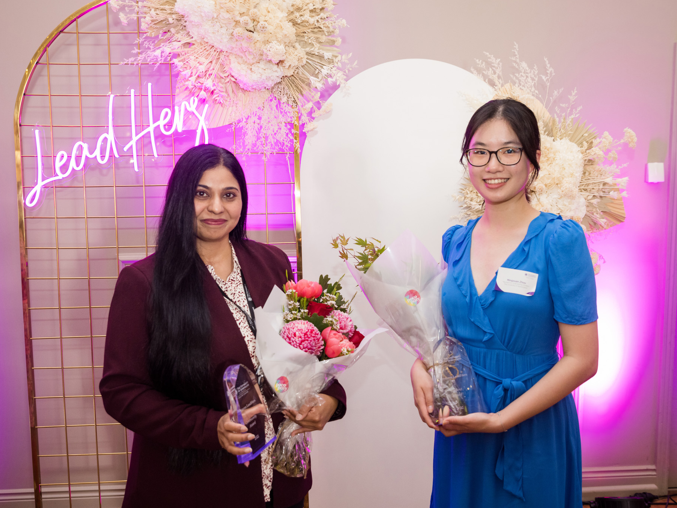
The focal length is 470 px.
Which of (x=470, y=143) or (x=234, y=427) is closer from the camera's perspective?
(x=234, y=427)

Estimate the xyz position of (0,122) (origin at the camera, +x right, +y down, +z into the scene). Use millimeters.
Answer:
(-1839, -713, 2557)

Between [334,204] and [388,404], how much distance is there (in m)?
1.08

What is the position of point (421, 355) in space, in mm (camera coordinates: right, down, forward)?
(260, 315, 1445)

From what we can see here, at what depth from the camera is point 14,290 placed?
263cm

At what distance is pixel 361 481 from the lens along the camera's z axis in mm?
2458

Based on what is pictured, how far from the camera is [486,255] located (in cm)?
149

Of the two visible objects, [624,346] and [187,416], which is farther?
[624,346]

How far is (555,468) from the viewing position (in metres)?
1.40

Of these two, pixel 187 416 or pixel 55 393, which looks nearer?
pixel 187 416

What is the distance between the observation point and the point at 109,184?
2602 millimetres

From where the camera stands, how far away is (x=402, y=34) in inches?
102

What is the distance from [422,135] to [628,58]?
141 centimetres

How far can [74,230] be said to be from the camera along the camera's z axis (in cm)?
261

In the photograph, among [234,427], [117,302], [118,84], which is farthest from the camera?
[118,84]

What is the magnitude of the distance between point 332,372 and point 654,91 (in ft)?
8.74

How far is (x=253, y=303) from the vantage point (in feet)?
5.09

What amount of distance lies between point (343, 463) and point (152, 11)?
236 cm

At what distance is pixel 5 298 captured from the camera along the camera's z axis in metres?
2.63

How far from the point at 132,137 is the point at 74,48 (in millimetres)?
623

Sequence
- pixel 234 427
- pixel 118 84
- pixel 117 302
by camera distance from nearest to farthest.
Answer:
pixel 234 427
pixel 117 302
pixel 118 84

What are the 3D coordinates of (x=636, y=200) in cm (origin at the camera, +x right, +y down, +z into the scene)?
(180, -32, 278)

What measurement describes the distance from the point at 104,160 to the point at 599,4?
288 cm
